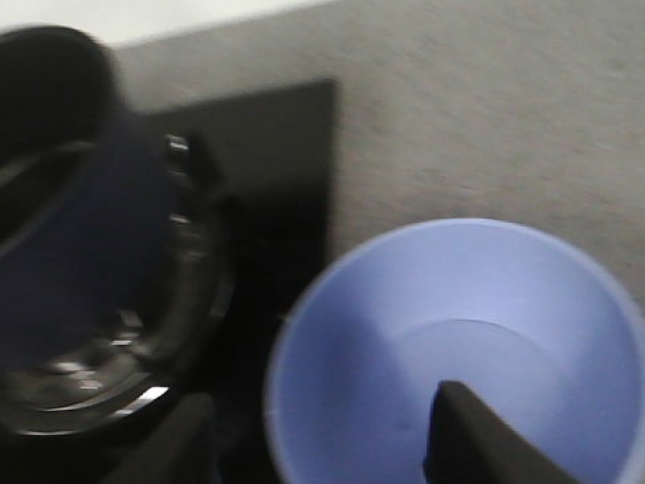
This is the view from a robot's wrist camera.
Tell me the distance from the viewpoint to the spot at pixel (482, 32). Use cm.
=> 46.9 cm.
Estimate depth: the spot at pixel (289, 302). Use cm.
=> 37.8 cm.
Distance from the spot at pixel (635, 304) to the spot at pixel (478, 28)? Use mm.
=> 239 mm.
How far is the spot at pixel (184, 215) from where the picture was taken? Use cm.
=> 42.5 cm.
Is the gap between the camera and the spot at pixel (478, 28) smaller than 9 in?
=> No.
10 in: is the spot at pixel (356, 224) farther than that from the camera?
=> Yes.
